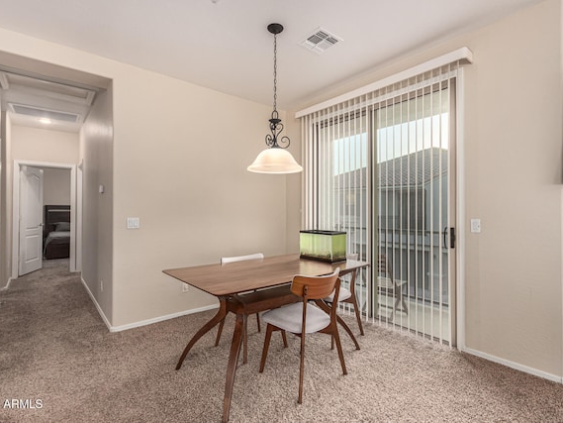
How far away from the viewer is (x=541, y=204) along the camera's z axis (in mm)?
2135

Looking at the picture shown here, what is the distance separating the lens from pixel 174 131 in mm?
3513

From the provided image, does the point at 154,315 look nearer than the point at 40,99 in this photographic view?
Yes

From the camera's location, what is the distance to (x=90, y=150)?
4.38 meters

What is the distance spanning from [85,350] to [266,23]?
3.19m

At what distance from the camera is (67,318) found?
11.4ft

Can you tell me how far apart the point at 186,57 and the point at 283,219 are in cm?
244

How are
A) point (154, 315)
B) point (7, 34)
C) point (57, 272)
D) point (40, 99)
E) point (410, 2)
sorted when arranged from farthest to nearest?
point (57, 272) → point (40, 99) → point (154, 315) → point (7, 34) → point (410, 2)

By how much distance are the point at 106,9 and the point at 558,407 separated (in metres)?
4.11

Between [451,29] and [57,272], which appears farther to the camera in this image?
[57,272]

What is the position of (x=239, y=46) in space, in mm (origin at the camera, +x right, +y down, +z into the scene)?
(-380, -1514, 2757)

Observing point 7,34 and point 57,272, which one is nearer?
point 7,34

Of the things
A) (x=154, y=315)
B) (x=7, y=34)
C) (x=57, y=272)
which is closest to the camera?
(x=7, y=34)

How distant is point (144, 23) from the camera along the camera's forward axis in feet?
8.00

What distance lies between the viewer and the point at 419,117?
9.22ft

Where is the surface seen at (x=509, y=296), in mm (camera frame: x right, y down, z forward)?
(1770, 662, 2286)

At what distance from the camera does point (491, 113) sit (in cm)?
238

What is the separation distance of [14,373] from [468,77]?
4.31m

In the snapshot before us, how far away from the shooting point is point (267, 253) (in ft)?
14.3

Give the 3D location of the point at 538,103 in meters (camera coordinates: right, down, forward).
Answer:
(1.88, -0.79, 2.14)

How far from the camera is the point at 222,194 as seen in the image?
3917mm

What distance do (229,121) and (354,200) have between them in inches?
76.3

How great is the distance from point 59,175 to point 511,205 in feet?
32.5
